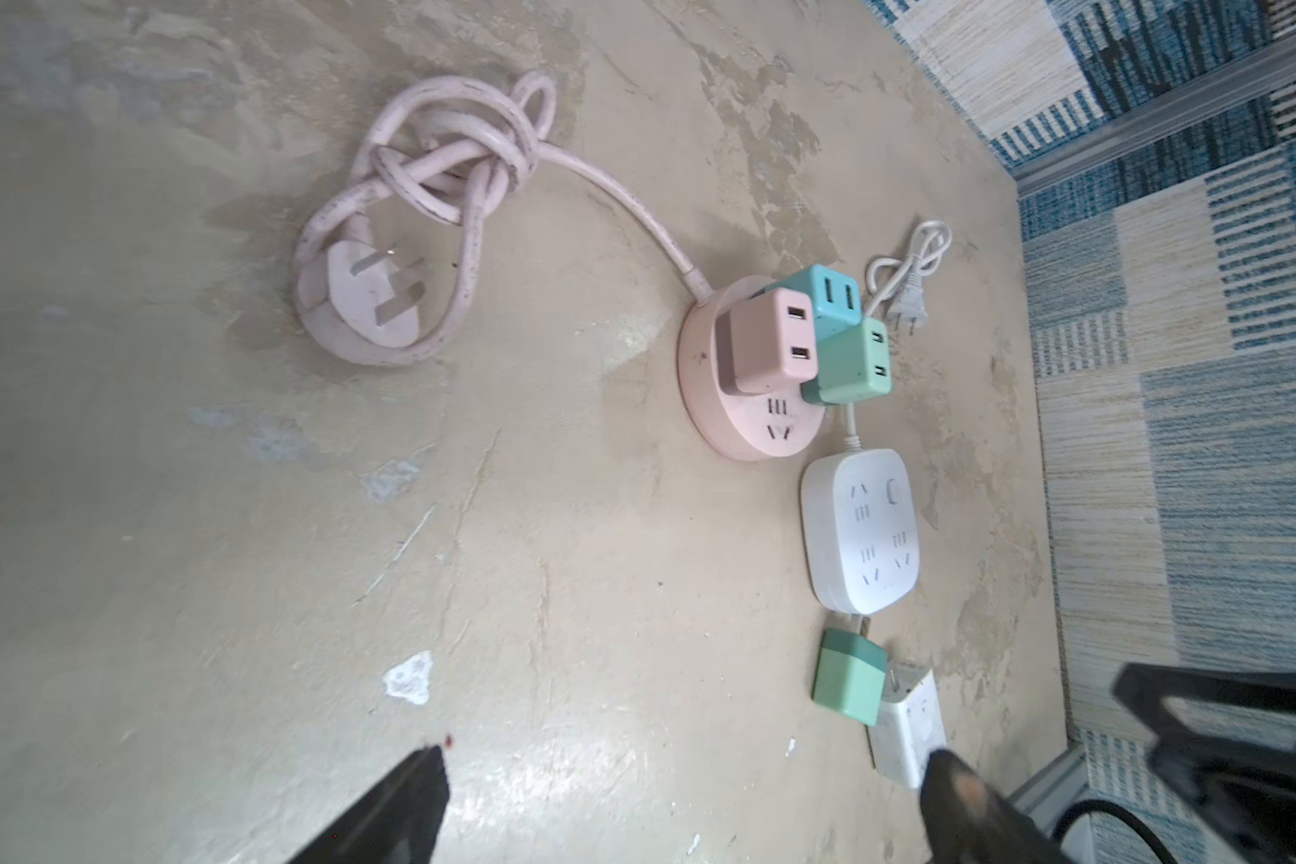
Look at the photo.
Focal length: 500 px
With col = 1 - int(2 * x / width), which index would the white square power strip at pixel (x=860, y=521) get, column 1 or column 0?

Column 0.

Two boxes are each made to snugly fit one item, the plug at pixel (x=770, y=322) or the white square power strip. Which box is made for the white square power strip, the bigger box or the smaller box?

The bigger box.

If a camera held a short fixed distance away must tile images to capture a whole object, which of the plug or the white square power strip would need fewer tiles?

The plug.

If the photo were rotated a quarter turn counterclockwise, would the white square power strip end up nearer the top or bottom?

Top.

